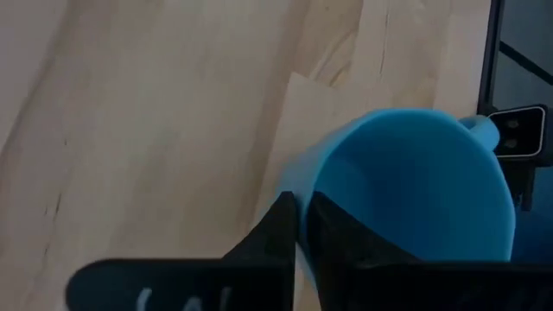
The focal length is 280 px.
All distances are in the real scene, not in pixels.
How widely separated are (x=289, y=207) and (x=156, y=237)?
11.1 cm

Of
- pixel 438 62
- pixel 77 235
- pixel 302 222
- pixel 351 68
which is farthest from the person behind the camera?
pixel 438 62

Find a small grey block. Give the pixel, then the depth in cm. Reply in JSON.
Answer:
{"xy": [516, 134], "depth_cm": 23.6}

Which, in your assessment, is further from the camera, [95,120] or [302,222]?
[95,120]

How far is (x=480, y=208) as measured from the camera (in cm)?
12.0

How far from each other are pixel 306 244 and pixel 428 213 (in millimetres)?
81

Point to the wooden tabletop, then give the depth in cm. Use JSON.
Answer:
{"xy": [155, 112], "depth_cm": 16.8}

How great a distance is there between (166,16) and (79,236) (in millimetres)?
139

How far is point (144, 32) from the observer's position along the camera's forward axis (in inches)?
6.66

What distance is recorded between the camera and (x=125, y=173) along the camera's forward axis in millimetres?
160

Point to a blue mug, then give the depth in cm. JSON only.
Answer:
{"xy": [415, 187], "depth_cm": 14.4}

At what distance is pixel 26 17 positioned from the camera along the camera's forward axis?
0.15m

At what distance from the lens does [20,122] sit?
144 millimetres

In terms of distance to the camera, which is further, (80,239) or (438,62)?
(438,62)

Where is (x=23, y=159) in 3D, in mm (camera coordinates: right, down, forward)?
(-132, 0, 143)

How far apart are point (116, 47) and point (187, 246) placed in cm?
12.6

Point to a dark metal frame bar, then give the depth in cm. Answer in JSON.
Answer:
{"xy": [492, 52], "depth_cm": 28.8}

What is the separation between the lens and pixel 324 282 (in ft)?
0.26

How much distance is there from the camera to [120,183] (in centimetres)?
15.9

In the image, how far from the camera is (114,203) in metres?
0.16

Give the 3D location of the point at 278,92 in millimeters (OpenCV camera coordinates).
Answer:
(0, -47, 199)
